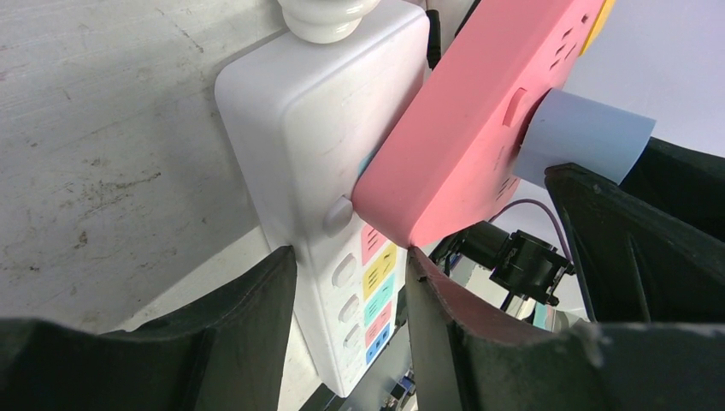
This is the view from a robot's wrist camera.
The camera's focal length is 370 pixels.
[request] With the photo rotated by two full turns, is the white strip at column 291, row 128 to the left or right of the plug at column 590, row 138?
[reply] left
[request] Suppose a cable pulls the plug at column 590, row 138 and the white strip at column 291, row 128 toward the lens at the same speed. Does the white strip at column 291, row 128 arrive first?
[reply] yes
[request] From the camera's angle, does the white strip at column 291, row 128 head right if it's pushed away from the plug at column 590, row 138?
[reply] no
